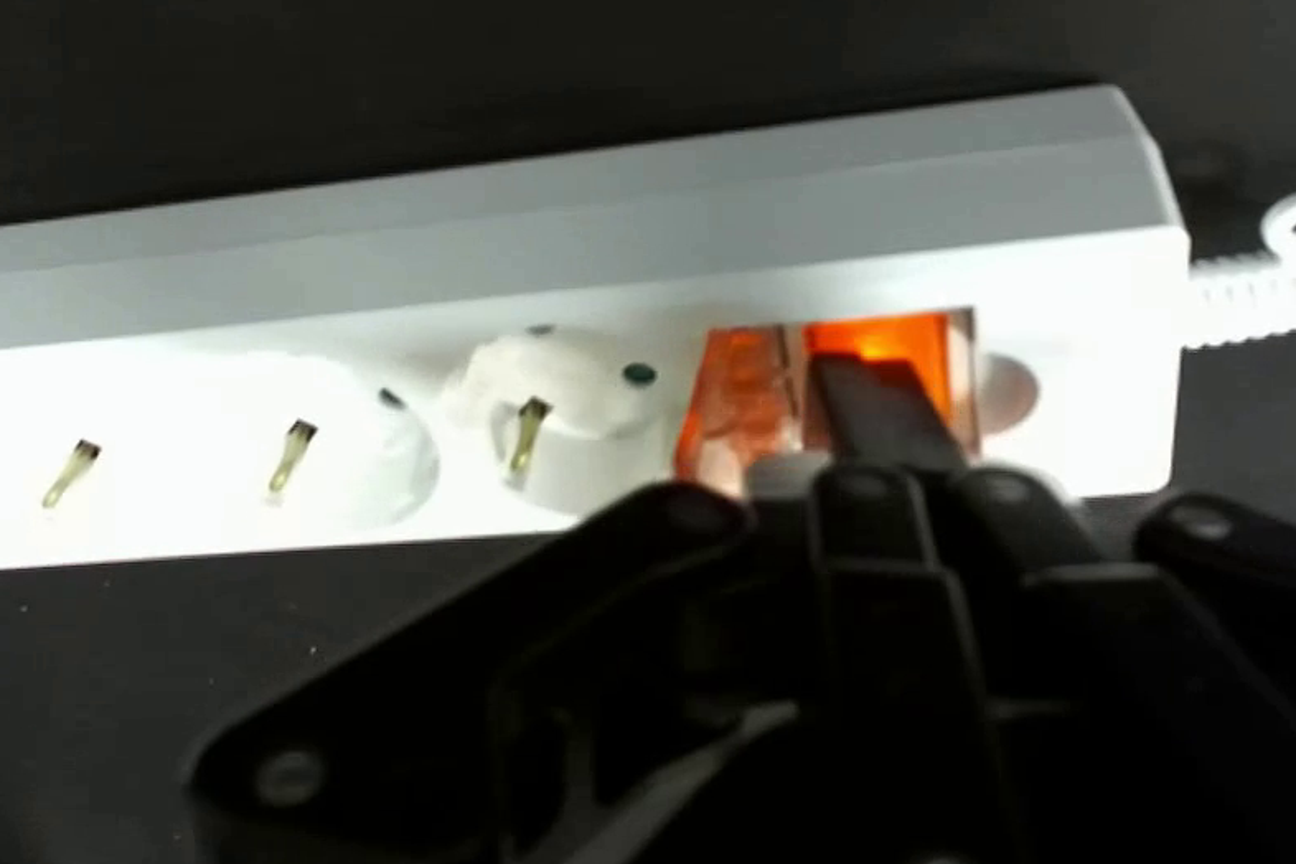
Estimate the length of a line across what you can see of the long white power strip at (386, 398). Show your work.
Real size: about 5.7 cm
Opposite edges: (372, 182), (396, 539)
Size in pixels = sqrt((396 - 372)^2 + (539 - 182)^2) = 358 px
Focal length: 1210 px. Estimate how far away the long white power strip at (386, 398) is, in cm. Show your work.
Distance from the camera = focal length * real size / size in pixels = 1210 * 5.7 / 358 = 19.3 cm
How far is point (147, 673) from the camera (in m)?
0.313
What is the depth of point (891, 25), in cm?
18.1
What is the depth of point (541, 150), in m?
0.201
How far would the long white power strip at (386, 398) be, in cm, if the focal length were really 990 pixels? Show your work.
Distance from the camera = focal length * real size / size in pixels = 990 * 5.7 / 358 = 15.8 cm
